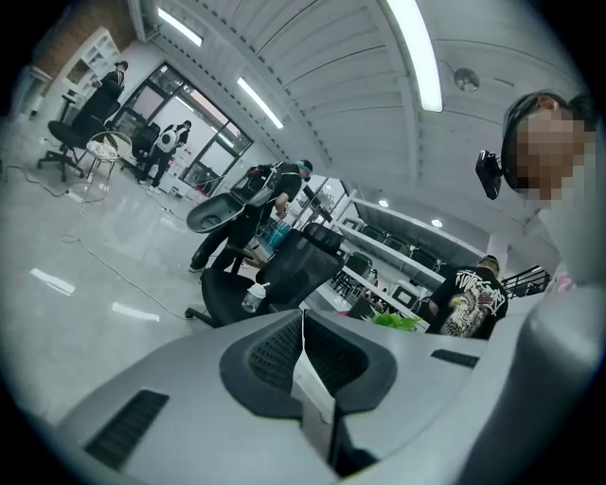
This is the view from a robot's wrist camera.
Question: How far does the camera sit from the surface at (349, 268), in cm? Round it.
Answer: 176 cm

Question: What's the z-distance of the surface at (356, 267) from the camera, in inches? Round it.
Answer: 68 in

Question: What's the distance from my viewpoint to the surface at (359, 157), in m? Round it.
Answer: 2.56 m

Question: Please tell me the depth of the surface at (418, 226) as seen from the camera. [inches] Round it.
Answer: 55 in

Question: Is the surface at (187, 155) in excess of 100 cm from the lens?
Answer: Yes

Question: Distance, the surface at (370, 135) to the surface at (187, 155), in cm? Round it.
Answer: 418 cm

